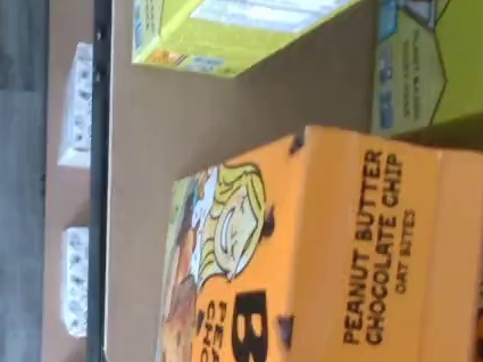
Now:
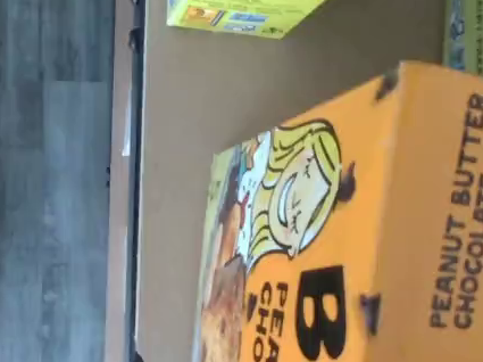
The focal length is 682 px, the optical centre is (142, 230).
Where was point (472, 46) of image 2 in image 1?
[399, 90]
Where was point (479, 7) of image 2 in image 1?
[405, 57]
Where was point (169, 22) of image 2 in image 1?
[134, 61]
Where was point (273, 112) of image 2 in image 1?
[226, 143]
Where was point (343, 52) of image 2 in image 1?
[287, 91]
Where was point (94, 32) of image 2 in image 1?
[27, 41]
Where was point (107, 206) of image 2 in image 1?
[41, 213]
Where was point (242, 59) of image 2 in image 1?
[199, 95]
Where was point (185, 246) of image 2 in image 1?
[150, 264]
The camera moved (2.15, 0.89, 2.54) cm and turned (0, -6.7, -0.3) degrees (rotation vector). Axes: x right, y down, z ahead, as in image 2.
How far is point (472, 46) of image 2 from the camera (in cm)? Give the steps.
In image 1: (399, 90)
Lens distortion: small
Without the rotation = (399, 90) rotated by (0, 6.7, 0.3) degrees = (496, 84)
Shift in y = 84 - 46 = 38 px
Pixels from centre = 84 - 230 = -146 px
Depth = (focal length * move down - pixels from centre * move ahead) / shift = (682 * 0.89 - (-146) * 2.54) / 38 = (606.98 - (-370.84)) / 38 = 977.82 / 38 = 25.7 cm
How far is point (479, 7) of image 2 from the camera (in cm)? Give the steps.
In image 1: (405, 57)
Lens distortion: small
Without the rotation = (405, 57) rotated by (0, 6.7, 0.3) degrees = (502, 49)
Shift in y = 49 - 7 = 42 px
Pixels from centre = 49 - 230 = -181 px
Depth = (focal length * move down - pixels from centre * move ahead) / shift = (682 * 0.89 - (-181) * 2.54) / 42 = (606.98 - (-459.74)) / 42 = 1066.72 / 42 = 25.4 cm
